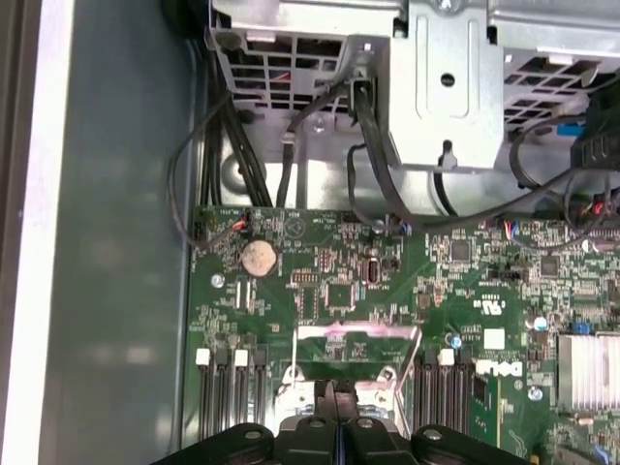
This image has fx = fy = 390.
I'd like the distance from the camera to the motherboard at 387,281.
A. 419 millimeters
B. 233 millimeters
B. 233 millimeters
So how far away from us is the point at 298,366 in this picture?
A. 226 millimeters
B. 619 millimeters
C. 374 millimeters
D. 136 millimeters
A. 226 millimeters
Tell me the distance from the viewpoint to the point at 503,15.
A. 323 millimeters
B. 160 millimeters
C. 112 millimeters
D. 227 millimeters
B. 160 millimeters
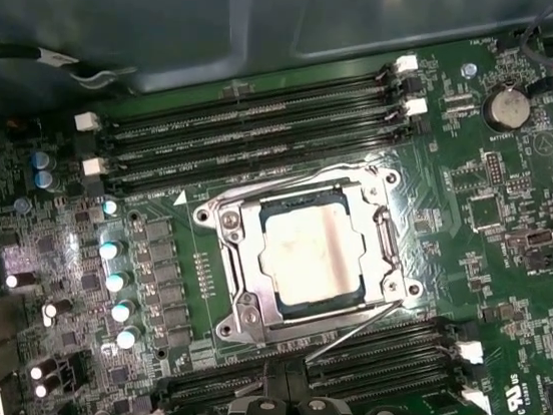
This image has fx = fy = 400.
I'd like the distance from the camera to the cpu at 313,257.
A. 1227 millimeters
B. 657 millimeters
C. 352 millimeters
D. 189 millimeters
D. 189 millimeters
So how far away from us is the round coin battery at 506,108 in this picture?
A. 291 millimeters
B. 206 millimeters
B. 206 millimeters
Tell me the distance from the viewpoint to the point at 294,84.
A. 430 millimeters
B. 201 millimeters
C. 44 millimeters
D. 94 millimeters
B. 201 millimeters
